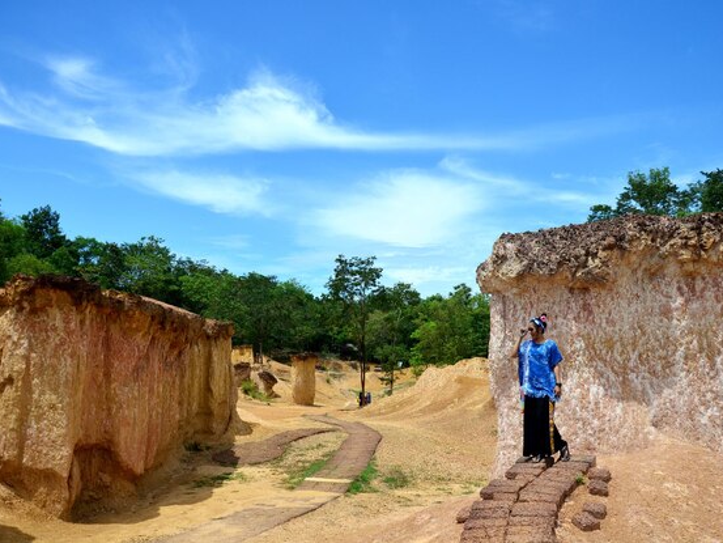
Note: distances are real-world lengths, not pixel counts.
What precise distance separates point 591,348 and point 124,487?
292 inches

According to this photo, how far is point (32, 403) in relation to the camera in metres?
8.51

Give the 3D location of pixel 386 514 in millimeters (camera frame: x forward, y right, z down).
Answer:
(9212, 347, 3391)

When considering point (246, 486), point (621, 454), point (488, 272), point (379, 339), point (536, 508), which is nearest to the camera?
point (536, 508)

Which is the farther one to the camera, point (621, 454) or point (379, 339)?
point (379, 339)

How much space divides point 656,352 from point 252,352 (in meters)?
38.7

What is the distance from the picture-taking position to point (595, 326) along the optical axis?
785 centimetres

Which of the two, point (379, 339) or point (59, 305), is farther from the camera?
point (379, 339)

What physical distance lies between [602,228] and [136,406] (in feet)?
24.9

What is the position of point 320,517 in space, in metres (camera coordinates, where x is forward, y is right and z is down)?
(9.25, -0.56, 3.43)

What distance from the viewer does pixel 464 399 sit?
24.1m

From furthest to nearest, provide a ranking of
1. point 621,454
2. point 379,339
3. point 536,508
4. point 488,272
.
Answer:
1. point 379,339
2. point 488,272
3. point 621,454
4. point 536,508

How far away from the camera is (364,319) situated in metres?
36.6

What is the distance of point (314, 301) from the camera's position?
62453 millimetres

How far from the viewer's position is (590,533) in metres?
5.08

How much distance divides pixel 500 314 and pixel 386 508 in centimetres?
352

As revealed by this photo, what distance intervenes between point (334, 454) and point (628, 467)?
29.6ft

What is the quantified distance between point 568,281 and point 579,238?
56 cm

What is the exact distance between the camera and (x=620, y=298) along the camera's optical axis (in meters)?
7.80

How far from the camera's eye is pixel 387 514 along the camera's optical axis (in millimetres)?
9157

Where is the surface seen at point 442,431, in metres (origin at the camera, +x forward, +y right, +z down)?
(19.35, 2.38, 4.68)

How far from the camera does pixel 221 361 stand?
17.0 m

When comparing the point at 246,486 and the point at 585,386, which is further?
the point at 246,486
